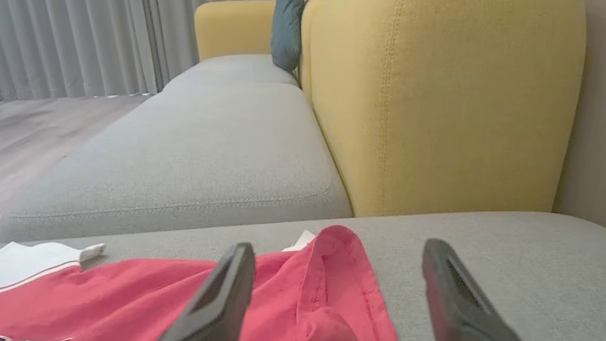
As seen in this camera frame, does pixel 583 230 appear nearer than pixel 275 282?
No

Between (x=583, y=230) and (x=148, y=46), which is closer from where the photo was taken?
(x=583, y=230)

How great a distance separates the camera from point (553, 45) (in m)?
0.543

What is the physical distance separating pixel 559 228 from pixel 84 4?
3.921m

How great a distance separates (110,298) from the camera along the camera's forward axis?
1.054 feet

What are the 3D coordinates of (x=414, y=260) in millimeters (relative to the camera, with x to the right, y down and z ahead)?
(105, 85, 382)

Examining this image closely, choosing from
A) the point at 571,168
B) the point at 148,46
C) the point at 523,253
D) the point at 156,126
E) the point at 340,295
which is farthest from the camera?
the point at 148,46

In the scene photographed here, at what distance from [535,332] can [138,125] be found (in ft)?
3.063

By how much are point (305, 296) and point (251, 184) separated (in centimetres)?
38.5

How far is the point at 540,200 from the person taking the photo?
618 mm

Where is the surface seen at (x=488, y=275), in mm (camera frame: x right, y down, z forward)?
(165, 93, 353)

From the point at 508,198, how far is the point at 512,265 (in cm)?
26.9

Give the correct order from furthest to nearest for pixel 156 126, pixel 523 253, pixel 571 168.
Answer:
pixel 156 126, pixel 571 168, pixel 523 253

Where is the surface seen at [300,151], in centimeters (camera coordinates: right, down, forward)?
(-0.4, -3.5, 82.4)

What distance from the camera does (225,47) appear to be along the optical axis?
2879 millimetres

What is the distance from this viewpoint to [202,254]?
0.413 meters

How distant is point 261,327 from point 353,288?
8.3cm

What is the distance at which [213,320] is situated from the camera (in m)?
0.080

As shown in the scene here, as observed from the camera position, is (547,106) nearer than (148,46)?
Yes

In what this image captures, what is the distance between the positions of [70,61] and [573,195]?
155.16 inches

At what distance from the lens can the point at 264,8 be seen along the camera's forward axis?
2792 millimetres

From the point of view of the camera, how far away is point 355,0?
714mm

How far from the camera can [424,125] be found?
1.871ft
